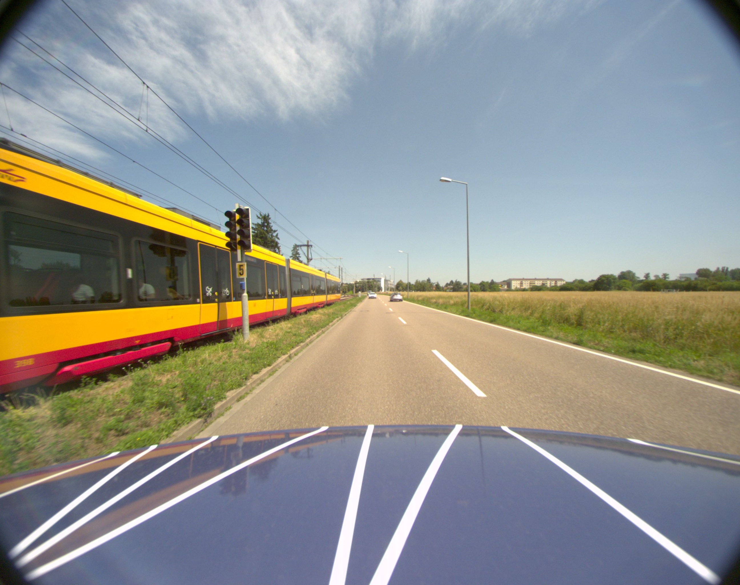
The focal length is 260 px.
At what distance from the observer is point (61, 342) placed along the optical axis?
144 inches

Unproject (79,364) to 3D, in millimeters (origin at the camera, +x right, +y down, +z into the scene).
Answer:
(-4370, 1039, 3892)

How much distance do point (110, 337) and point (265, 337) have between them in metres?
3.92

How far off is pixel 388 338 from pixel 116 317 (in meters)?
6.92

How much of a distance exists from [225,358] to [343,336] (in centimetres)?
489

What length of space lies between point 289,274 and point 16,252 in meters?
10.8

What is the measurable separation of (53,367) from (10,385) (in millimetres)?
445

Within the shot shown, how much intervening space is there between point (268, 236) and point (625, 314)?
221ft

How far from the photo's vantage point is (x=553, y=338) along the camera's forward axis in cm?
818

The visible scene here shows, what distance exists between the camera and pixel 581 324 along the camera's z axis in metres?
8.75

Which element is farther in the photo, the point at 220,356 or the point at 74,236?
the point at 220,356

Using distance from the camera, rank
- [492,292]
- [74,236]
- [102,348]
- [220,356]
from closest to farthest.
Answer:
[74,236] → [102,348] → [220,356] → [492,292]

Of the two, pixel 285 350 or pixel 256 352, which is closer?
pixel 256 352

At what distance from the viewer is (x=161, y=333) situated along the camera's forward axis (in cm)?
539

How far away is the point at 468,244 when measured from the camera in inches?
649

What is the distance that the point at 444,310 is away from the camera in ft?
66.9

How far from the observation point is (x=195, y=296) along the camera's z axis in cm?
641

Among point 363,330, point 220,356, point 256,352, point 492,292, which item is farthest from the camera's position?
point 492,292

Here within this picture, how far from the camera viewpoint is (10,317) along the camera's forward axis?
123 inches

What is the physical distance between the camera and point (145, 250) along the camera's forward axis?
5029 mm

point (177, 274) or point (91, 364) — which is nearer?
point (91, 364)

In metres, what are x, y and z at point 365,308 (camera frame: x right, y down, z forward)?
(-0.59, 1.31, 25.88)

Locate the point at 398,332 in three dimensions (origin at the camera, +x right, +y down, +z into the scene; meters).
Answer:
(1.11, 1.50, 10.52)
